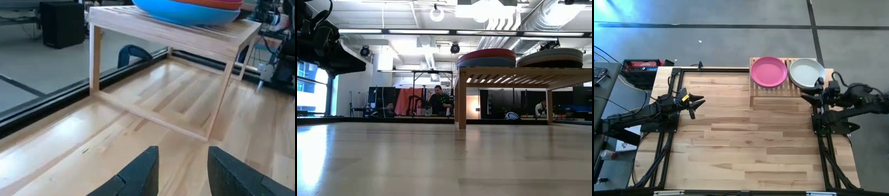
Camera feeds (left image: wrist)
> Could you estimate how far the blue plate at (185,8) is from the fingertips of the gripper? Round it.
My estimate: 28 cm.
